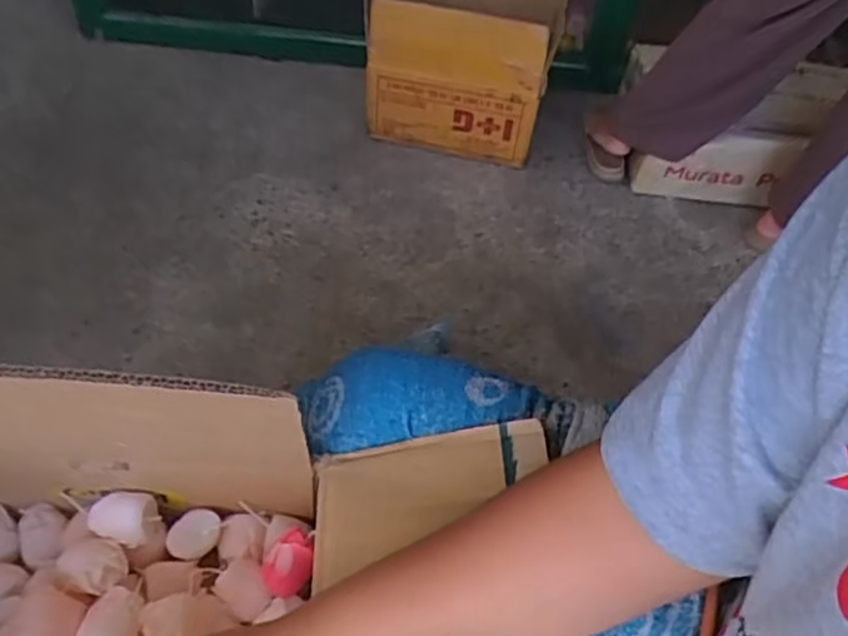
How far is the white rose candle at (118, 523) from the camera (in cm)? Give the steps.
Opposite edges: (86, 518), (160, 518)
Physical span ~ 5.2 cm
Apparent span = 160 - 86 = 74 px
Focal length ~ 730 px
Depth = focal length * physical span / apparent span = 730 * 5.2 / 74 = 51.3 cm
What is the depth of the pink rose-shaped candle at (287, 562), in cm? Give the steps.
Opposite edges: (289, 529), (289, 597)
Physical span ~ 4.7 cm
Apparent span = 597 - 529 = 68 px
Depth = focal length * physical span / apparent span = 730 * 4.7 / 68 = 50.5 cm
